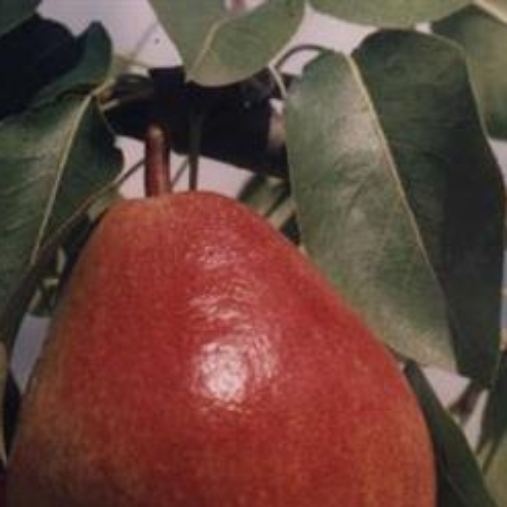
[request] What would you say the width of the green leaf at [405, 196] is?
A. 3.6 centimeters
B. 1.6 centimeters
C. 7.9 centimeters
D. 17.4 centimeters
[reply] A. 3.6 centimeters
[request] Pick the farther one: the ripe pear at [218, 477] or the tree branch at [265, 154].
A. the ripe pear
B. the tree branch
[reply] B. the tree branch
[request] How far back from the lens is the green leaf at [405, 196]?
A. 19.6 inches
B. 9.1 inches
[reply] A. 19.6 inches
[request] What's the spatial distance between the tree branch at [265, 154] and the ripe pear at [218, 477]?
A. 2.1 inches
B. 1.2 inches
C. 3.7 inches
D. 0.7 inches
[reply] C. 3.7 inches
